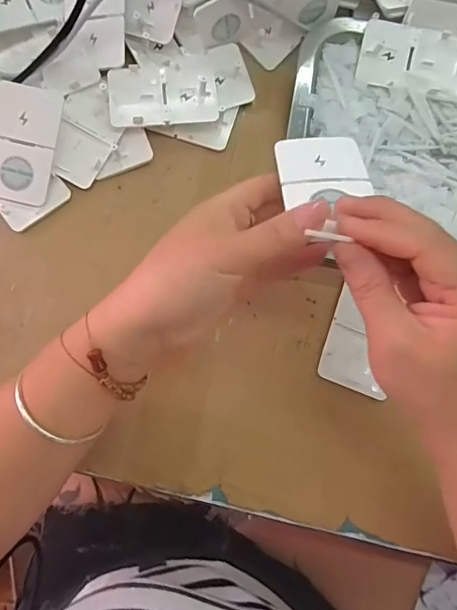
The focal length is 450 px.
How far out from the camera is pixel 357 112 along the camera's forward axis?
1.217 feet

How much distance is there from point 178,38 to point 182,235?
9.22 inches

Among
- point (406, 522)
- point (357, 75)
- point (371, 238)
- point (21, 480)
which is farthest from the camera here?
point (357, 75)

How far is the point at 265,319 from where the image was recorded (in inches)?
13.65

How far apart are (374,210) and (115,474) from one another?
0.240 m

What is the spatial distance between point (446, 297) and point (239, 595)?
252 millimetres

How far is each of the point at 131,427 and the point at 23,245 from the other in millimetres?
159

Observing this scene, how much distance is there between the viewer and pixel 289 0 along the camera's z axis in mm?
344

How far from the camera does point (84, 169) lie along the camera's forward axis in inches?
13.44

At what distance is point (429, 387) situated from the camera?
23.4cm

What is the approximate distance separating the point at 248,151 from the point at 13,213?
19.6 cm

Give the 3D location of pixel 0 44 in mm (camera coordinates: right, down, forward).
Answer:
(-185, -211, 337)

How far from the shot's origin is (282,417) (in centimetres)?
34.2

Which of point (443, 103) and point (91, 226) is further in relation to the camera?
point (443, 103)

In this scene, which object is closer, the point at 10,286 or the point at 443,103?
the point at 10,286

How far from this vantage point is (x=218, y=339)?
0.334 metres

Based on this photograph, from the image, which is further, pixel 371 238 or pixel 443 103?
pixel 443 103

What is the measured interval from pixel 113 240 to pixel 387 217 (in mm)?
208

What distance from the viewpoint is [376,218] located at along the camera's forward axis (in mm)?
235

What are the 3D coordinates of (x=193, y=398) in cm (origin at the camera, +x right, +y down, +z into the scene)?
(-2.6, 6.6, 33.0)

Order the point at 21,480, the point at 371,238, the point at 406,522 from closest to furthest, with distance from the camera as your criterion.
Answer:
the point at 371,238, the point at 21,480, the point at 406,522

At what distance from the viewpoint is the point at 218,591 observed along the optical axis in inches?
13.10

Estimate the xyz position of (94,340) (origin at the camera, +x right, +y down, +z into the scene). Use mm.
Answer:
(-73, 19, 242)
